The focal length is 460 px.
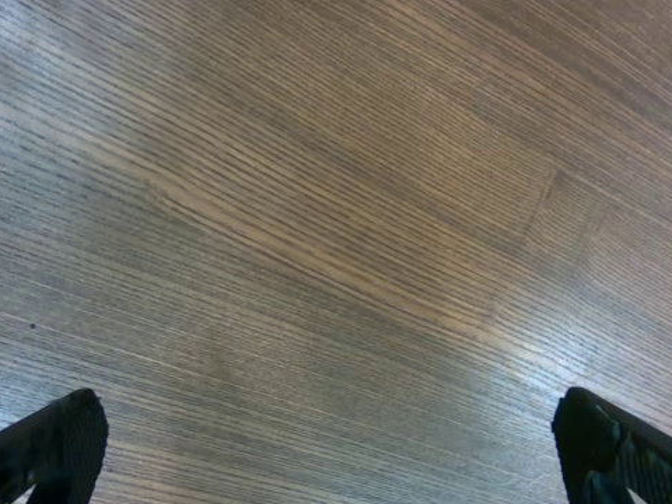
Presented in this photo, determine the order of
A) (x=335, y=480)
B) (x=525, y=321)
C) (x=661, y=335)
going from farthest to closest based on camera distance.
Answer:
1. (x=661, y=335)
2. (x=525, y=321)
3. (x=335, y=480)

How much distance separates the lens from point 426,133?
205 mm

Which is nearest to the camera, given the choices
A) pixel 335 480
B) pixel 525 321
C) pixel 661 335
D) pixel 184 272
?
pixel 184 272

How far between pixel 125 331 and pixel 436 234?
13.8 centimetres

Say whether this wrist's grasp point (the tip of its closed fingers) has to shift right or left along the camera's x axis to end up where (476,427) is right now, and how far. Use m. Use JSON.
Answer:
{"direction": "right", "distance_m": 0.070}

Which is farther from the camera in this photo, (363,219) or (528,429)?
(528,429)

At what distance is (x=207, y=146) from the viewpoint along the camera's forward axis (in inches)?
7.12

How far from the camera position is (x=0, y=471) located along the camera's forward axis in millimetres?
66

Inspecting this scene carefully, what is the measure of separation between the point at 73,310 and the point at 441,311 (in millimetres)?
155

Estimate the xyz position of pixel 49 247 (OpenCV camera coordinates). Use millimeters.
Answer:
(-107, -2, 169)

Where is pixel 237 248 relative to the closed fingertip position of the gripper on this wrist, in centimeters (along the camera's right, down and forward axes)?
(-3.9, -3.5, 9.1)

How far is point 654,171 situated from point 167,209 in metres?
0.245

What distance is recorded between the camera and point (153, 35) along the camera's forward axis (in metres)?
0.173

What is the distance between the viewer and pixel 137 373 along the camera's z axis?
0.180 metres

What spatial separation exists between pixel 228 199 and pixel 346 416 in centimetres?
10.8

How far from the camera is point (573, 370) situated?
0.771ft

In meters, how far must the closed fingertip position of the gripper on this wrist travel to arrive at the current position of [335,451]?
0.122

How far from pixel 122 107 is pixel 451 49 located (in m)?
0.143

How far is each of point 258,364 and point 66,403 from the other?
11.1 cm

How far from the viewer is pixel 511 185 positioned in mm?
218

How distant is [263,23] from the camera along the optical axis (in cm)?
18.4

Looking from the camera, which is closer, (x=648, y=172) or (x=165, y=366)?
(x=165, y=366)

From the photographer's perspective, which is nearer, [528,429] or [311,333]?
[311,333]

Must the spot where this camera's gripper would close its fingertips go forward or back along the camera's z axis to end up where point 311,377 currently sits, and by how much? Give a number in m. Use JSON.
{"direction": "forward", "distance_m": 0.103}

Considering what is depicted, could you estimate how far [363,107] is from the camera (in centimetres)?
19.7

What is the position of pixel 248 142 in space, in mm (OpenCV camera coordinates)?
(-36, -45, 185)

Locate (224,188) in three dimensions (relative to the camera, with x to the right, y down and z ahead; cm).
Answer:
(-4.5, -2.6, 18.4)
